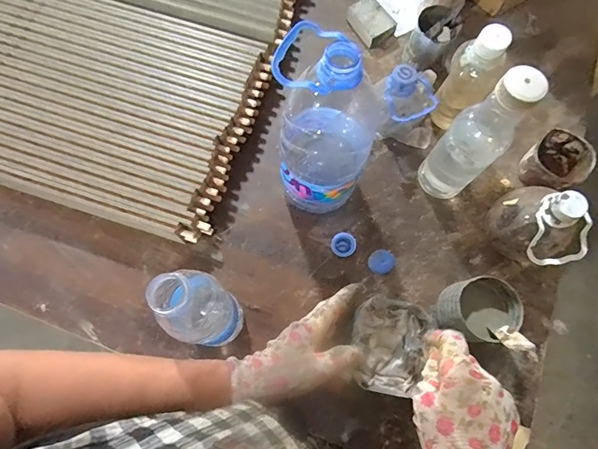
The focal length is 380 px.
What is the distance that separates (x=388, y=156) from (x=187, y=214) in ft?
0.94

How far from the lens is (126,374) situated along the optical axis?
1.087ft

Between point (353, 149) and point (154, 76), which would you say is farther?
point (154, 76)

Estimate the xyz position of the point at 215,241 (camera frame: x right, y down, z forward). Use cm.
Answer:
(-11.0, 2.2, 50.6)

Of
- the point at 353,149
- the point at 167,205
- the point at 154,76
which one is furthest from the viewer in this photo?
the point at 154,76

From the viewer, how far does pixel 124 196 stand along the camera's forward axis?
0.47 meters

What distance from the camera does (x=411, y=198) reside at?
531 mm

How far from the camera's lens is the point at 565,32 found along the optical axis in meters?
0.62

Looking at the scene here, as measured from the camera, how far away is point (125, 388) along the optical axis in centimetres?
32.5

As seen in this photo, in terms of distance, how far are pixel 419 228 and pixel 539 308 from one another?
0.594 ft

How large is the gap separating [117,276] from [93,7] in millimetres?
380

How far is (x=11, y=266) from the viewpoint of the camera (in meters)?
0.48

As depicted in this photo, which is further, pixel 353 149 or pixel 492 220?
pixel 492 220

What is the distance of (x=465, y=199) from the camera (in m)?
0.53

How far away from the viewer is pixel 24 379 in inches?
11.82

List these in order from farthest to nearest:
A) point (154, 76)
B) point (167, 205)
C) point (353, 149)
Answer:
point (154, 76), point (167, 205), point (353, 149)

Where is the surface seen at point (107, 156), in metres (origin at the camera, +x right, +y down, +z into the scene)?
(-0.240, -0.084, 0.480)

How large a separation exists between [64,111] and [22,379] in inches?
13.42

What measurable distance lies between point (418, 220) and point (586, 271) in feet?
4.48

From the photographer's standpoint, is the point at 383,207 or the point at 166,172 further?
the point at 383,207

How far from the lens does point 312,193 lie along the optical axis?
454mm

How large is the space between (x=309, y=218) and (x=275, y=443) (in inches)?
11.55

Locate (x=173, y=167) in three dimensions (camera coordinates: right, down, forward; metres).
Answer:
(-0.156, -0.071, 0.480)
